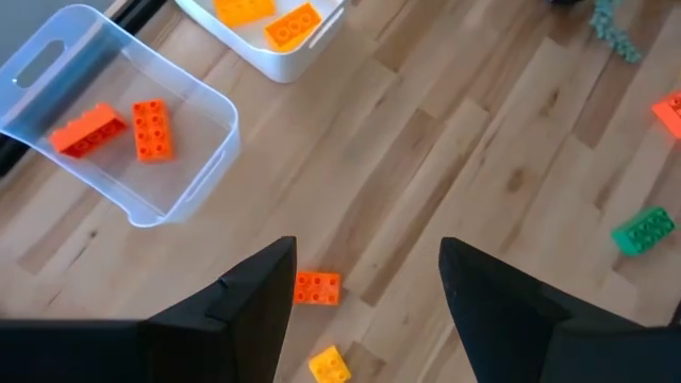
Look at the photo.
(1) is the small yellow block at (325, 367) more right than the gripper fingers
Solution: No
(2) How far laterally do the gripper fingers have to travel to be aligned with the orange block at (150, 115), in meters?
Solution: 0.212 m to the left
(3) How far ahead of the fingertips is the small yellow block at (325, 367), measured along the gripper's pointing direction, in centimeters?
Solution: 17.5 cm
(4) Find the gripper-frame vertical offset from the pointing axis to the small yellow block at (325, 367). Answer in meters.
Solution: 0.233 m down
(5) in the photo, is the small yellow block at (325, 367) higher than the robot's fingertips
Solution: No
